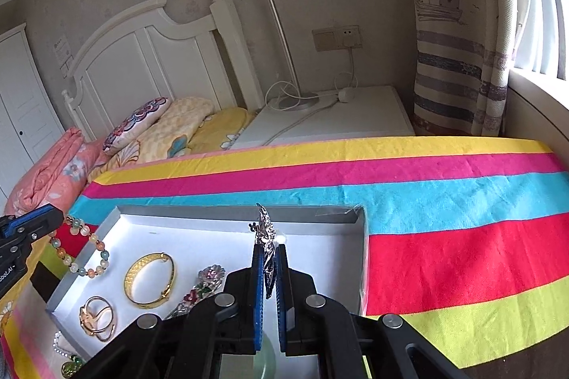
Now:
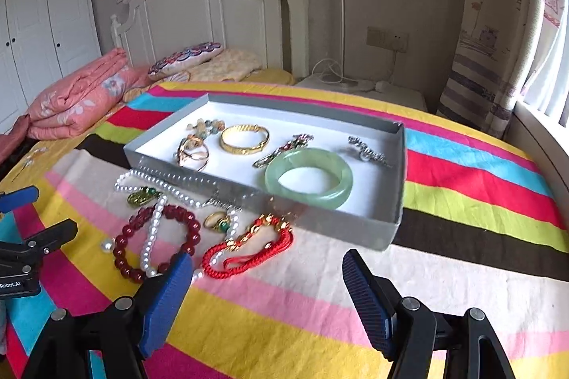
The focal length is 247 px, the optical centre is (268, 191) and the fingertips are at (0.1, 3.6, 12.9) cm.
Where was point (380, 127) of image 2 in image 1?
[327, 220]
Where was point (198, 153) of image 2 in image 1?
[102, 319]
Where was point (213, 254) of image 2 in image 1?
out of view
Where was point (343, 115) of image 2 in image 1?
[274, 207]
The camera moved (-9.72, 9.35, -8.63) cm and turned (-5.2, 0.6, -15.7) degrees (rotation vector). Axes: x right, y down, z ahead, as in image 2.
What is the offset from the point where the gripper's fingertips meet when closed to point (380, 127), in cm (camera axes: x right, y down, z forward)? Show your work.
Same point in image 1: (327, 220)
Lens distortion: too large to triangulate
Depth ≈ 27.1 cm
Right of the camera ≈ 13.6 cm
Down from the camera ≈ -7.8 cm
Offset = (right, down, depth) - fingertips = (13.6, -7.8, 27.1) - (0.1, 3.6, 12.9) = (13.5, -11.4, 14.2) cm
Would the fingertips close on that exact spot? no
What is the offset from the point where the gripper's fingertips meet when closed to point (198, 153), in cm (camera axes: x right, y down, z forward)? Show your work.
Same point in image 1: (102, 319)
Lens distortion: too large to triangulate
Depth ≈ 26.5 cm
Right of the camera ≈ -7.8 cm
Down from the camera ≈ -4.2 cm
Offset = (right, down, depth) - fingertips = (-7.8, -4.2, 26.5) - (0.1, 3.6, 12.9) = (-7.9, -7.8, 13.6) cm
Would the fingertips close on that exact spot? no
